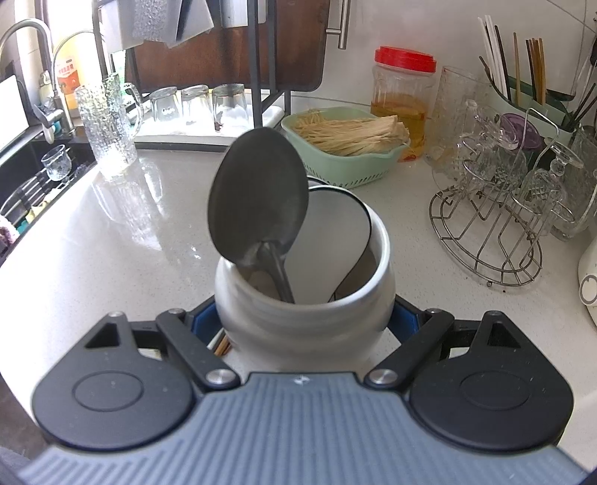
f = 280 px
Q1. Which is nearer to us in this shot, the point at (430, 261) or the point at (446, 439)?
A1. the point at (446, 439)

Q2. The point at (127, 294) is less than 20 cm from camera, true?
A2. no

Q3. Which is the closer of the two, the point at (304, 442) or the point at (241, 290)?
A3. the point at (304, 442)

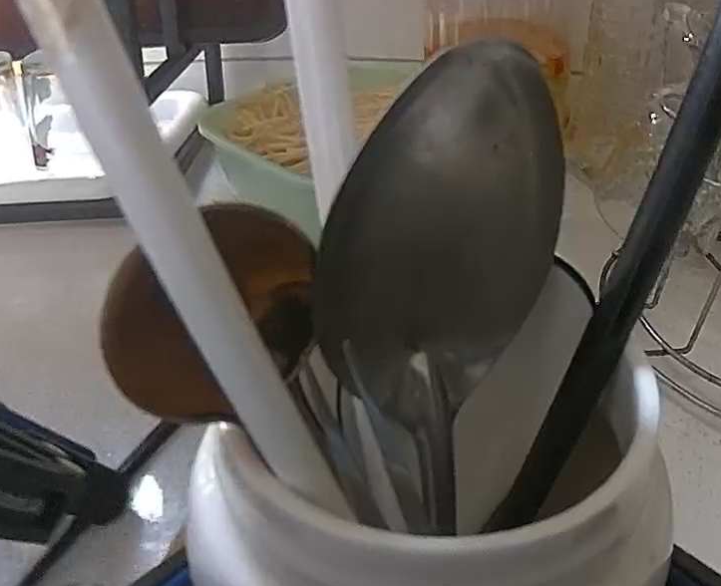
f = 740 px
Q4. The point at (65, 155) is less than 100 cm from camera, true?
A4. yes

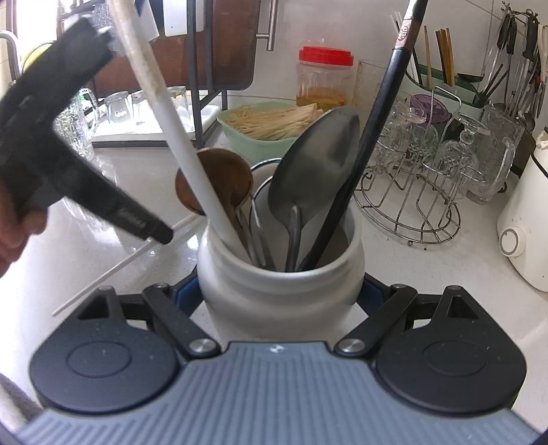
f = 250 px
Q5. The point at (253, 30) is less than 51 cm from camera, true?
A5. yes

